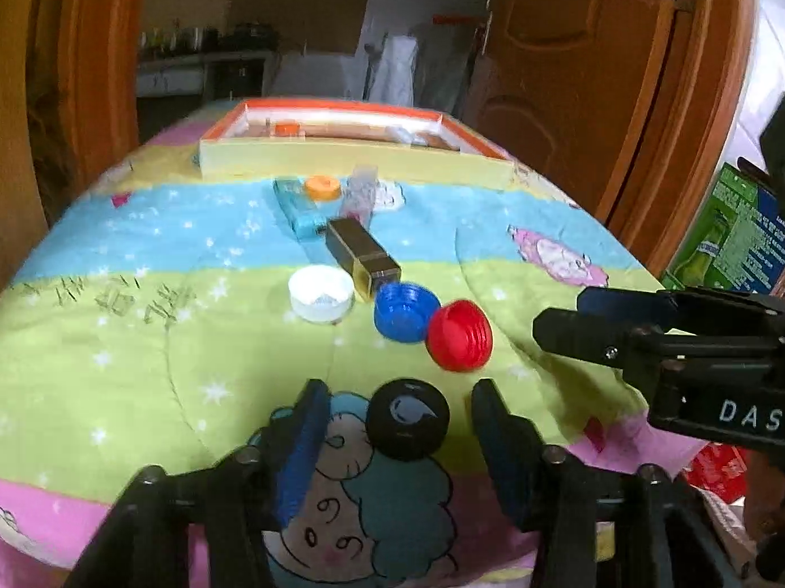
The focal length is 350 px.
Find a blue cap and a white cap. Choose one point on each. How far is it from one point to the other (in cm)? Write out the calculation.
Blue cap: at (404, 312), depth ≈ 15.2 cm
White cap: at (320, 294), depth ≈ 15.6 cm
Offset across the image ≈ 3.9 cm
Depth offset = 15.6 - 15.2 = 0.4 cm
Total distance = √(offset across the image² + depth offset²) = √(3.9² + 0.4²) = 3.9 cm
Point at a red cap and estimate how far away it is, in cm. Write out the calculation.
Position in the image: (459, 336)
Opposite edges: (459, 300), (459, 372)
Apparent size = 372 - 300 = 72 px
Actual size ≈ 3.1 cm
Depth = focal length · actual size / apparent size = 350 · 3.1 / 72 = 15.1 cm
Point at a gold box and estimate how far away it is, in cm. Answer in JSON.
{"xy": [362, 256], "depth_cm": 17.5}
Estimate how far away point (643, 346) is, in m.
0.094
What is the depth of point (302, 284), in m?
0.157
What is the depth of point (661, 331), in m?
0.094
